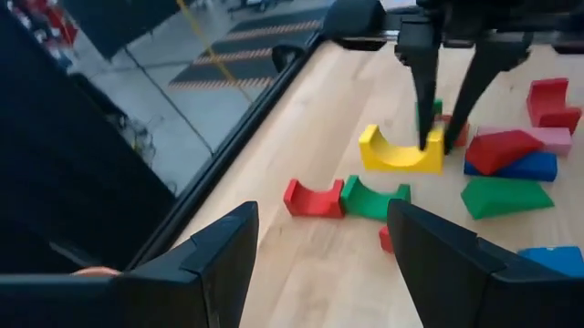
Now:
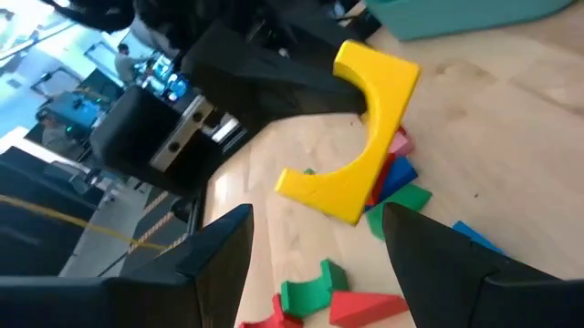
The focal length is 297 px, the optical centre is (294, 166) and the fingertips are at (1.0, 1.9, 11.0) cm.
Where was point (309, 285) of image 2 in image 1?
[373, 195]
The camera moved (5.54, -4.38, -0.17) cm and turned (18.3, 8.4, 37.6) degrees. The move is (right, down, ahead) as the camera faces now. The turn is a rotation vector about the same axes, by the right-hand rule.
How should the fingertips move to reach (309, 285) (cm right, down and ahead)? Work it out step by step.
Match in image 1: (373, 195)
Lens distortion: small
With the camera's turn undone = (373, 195) rotated by (-18.3, -8.4, -37.6) degrees = (365, 244)
Shift in x = 365 - 309 = 56 px
Pixels from centre = 365 - 294 = 71 px
Depth = (focal length × move right - pixels from centre × move ahead) / shift = (297 × 5.54 - 71 × (-0.17)) / 56 = (1645.38 - (-12.07)) / 56 = 1657.45 / 56 = 29.6 cm
Right of the camera = (x - centre x) × depth / focal length = (309 - 294) × 29.6 / 297 = 1.5 cm
Down from the camera = (y - centre y) × depth / focal length = (285 - 166) × 29.6 / 297 = 11.9 cm
Offset = (right, down, depth) - fingertips = (1.5, 11.9, 29.6) - (1.0, 1.9, 11.0) = (0.5, 10.0, 18.6) cm
Would the fingertips close on that exact spot? no
